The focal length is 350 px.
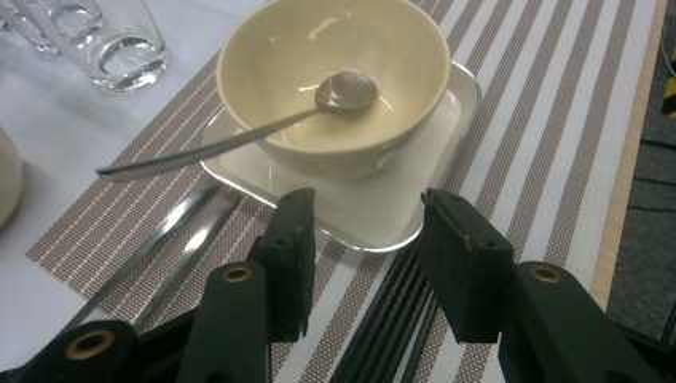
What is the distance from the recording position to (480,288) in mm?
72

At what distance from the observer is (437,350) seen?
17.8 cm

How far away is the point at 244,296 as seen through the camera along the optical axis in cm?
6.3

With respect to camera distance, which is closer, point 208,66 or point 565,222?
point 565,222

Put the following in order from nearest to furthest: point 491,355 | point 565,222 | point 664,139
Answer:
point 491,355 < point 565,222 < point 664,139

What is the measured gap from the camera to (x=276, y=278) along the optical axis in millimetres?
74

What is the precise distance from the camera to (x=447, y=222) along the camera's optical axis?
0.270ft

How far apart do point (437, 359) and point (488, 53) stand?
0.226 meters

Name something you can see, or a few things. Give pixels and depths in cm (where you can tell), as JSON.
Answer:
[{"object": "spoon", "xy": [239, 139]}, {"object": "cream bowl", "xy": [286, 80], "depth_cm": 22.6}, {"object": "small square plate", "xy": [375, 216], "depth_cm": 21.2}]

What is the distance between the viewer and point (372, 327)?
181 millimetres

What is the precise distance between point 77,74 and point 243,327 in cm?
32.4

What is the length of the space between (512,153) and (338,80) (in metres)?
0.125

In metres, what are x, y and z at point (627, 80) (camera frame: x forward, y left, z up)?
(0.253, -0.213, 0.081)

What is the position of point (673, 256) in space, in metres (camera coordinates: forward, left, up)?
(0.831, -0.809, -0.156)

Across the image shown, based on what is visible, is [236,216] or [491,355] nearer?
[491,355]

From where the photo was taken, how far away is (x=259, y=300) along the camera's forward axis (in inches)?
2.43

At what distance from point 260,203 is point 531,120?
0.635 feet

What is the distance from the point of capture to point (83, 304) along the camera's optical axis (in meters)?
0.198
